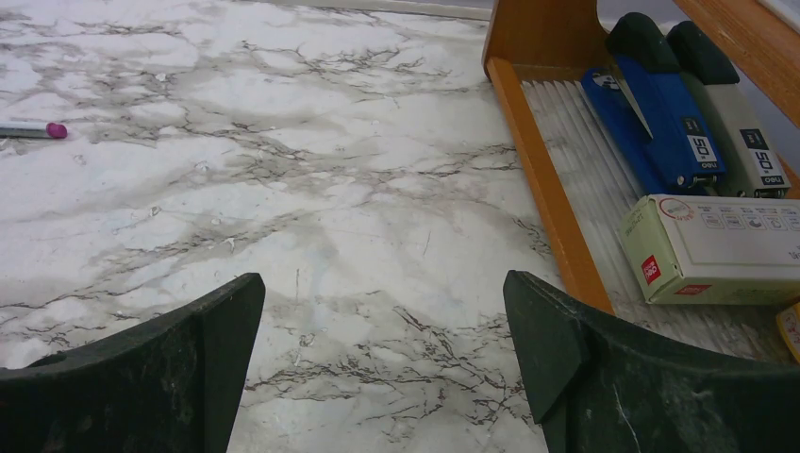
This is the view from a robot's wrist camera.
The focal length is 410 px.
the white pen left or right of hand: Left.
forward gap from fingertips along the tool axis to the white pen: 162 millimeters.
